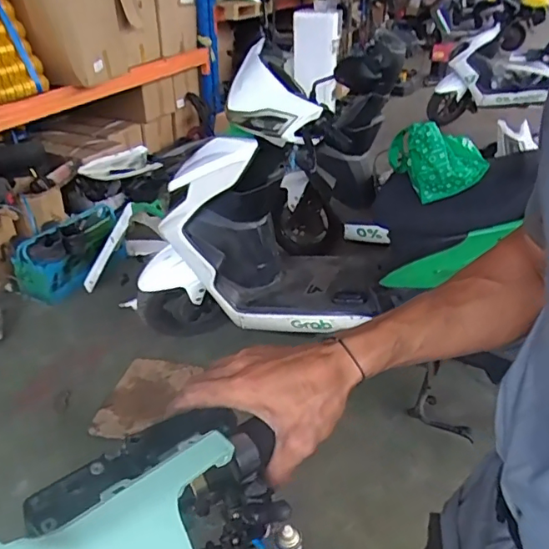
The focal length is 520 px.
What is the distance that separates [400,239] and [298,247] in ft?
3.913

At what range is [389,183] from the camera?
1553mm

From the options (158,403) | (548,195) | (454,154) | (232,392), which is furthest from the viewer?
(158,403)

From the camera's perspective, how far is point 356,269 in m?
1.806

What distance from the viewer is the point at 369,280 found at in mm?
1722

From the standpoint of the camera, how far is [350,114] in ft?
6.830

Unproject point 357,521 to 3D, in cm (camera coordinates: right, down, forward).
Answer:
(23.9, 70.9, 150.4)

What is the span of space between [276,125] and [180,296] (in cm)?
87.8

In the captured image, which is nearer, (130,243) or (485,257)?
(485,257)

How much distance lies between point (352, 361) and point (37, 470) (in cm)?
169.0

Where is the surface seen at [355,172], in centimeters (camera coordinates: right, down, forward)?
(36.6, -46.5, 238.0)

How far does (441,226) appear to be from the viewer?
4.754 feet

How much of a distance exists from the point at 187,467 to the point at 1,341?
2.224m

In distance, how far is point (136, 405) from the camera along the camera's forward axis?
1887mm

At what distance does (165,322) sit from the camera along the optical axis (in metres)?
2.104

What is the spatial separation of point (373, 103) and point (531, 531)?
6.576 ft

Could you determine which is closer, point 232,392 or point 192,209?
point 232,392

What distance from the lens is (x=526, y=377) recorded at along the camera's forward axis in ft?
1.383

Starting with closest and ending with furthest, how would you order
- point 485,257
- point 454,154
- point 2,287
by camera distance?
point 485,257, point 454,154, point 2,287

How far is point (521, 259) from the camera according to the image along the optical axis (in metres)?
0.466

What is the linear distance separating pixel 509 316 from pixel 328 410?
191mm

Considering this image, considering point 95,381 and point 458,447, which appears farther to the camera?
point 95,381

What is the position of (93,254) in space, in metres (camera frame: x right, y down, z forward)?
(-0.895, -0.097, 2.591)
